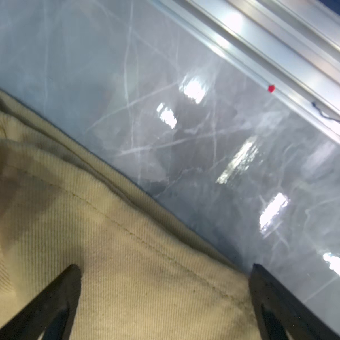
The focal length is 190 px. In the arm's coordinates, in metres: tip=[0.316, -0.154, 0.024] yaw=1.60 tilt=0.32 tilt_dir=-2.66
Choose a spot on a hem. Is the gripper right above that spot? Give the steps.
Hem: pixel (134, 211)
Where the gripper would land: (167, 269)
Gap right in the image ~ -0.017 m
Gap up in the image ~ 0.029 m
Image right, in the arm's axes = (cos(yaw), sin(yaw)) = (cos(1.60), sin(1.60)) = (-0.029, 1.000)
Image up, in the arm's axes = (-sin(yaw), cos(yaw)) = (-1.000, -0.029)
Move = gap right * image right + gap up * image up = -0.017 * (-0.029, 1.000) + 0.029 * (-1.000, -0.029) = (-0.029, -0.018) m
New position = tip + move = (0.316, -0.154) + (-0.029, -0.018) = (0.287, -0.172) m
Length of the move = sqrt((-0.029)**2 + (-0.018)**2) = 0.034 m
Lined up (within 0.02 m)? 0.034 >= 0.02, so no
